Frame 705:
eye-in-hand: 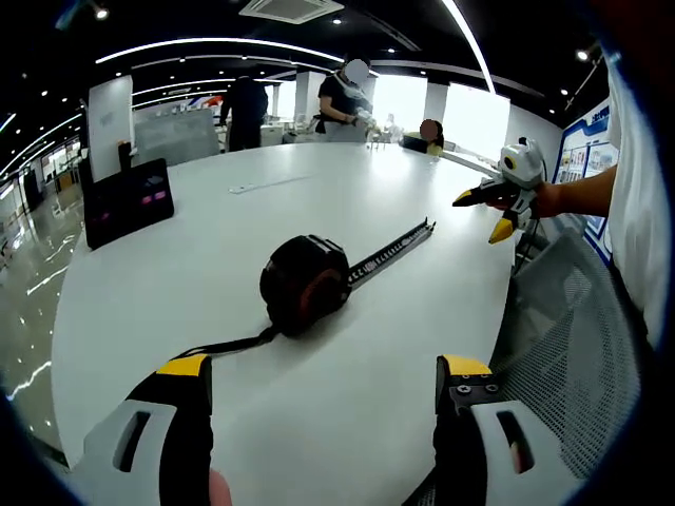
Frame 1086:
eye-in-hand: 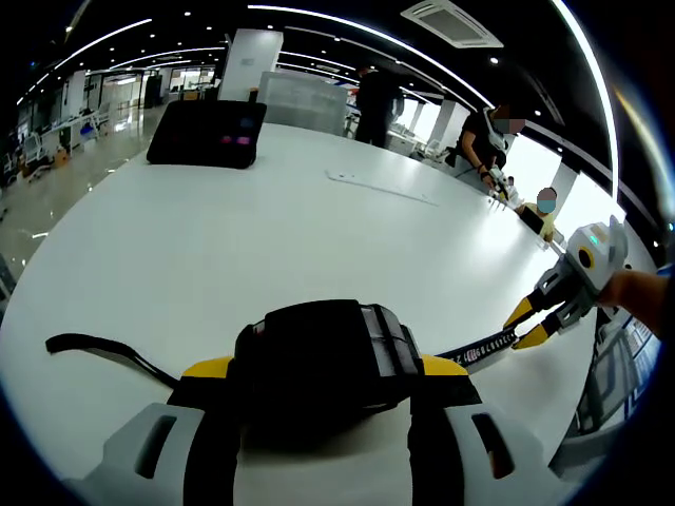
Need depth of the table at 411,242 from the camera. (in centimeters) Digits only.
33.1
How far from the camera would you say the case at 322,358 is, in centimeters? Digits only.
6.9
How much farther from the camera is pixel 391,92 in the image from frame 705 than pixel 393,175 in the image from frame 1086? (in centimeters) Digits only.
387.6
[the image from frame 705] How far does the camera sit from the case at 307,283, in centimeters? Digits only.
17.4
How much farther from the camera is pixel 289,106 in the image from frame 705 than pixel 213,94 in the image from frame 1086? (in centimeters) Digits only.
185.7
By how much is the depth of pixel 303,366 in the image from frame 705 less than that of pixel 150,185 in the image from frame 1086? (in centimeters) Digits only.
8.3
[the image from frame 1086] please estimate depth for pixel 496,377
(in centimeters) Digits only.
16.7
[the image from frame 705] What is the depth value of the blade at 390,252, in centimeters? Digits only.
32.8
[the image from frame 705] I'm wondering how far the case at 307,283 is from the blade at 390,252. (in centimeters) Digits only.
19.1
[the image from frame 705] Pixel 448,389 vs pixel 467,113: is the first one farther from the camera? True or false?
False.
